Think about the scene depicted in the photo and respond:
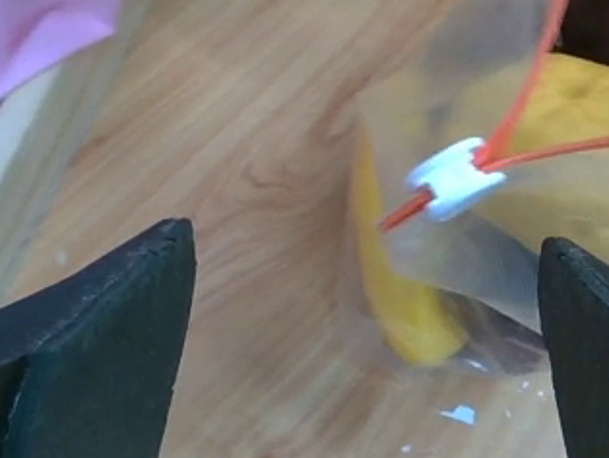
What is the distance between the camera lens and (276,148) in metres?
0.384

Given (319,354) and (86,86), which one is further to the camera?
(86,86)

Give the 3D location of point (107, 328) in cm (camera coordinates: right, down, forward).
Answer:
(-2.6, 1.3, 10.6)

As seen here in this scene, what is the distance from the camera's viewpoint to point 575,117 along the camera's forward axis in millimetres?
187

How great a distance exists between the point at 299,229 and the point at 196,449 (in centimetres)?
10.7

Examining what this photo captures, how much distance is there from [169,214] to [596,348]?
0.923 feet

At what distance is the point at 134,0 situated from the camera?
0.400 meters

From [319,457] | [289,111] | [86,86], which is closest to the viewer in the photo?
[319,457]

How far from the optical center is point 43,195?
0.356m

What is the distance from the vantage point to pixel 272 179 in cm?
37.7

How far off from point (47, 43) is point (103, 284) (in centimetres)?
25.9

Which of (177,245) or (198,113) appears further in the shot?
(198,113)

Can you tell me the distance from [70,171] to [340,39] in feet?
0.522

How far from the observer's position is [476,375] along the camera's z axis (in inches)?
13.32

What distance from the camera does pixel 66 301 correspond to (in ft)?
0.343

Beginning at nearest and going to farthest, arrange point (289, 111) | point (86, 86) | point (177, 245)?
point (177, 245), point (86, 86), point (289, 111)

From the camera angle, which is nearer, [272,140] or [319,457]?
[319,457]

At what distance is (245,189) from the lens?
37.4 centimetres

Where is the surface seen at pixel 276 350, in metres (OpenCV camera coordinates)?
(-0.012, 0.052, 0.341)

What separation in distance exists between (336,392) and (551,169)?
190 millimetres

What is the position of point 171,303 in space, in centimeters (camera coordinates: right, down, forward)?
(-2.3, 1.3, 13.9)

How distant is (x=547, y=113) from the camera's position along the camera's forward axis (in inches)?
7.36

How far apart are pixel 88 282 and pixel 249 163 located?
0.270 metres
